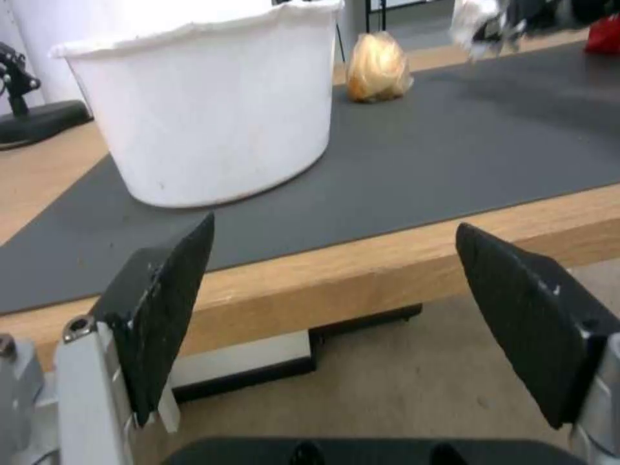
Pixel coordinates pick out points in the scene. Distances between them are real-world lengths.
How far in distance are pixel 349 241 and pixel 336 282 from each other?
2.5cm

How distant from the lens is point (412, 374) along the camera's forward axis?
3.323 ft

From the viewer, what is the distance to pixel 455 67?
0.51 metres

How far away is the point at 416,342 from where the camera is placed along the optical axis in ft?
3.62

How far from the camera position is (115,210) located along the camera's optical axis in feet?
0.81

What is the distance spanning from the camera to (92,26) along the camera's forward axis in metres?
0.68

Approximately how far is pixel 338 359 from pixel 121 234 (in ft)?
3.17

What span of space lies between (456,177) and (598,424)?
0.17m

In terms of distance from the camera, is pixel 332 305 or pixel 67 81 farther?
pixel 67 81

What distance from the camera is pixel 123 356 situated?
0.245 ft

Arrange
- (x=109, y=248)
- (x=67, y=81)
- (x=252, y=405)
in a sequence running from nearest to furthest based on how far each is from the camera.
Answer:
(x=109, y=248)
(x=67, y=81)
(x=252, y=405)

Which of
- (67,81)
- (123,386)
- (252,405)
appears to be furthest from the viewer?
(252,405)

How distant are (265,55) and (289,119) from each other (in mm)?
38

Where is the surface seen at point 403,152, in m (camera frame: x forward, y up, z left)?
(0.263, 0.051, -0.078)

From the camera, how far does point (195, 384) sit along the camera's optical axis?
3.487ft

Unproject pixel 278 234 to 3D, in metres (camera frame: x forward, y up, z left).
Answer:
(0.193, -0.001, 0.020)

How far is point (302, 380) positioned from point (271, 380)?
10.8 cm

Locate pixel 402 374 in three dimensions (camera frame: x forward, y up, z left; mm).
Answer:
(1017, -346, -298)

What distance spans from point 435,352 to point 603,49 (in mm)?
793

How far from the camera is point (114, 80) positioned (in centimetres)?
18.4

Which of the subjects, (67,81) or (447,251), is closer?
(447,251)

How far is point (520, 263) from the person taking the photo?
0.09 m

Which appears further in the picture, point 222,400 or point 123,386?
point 222,400
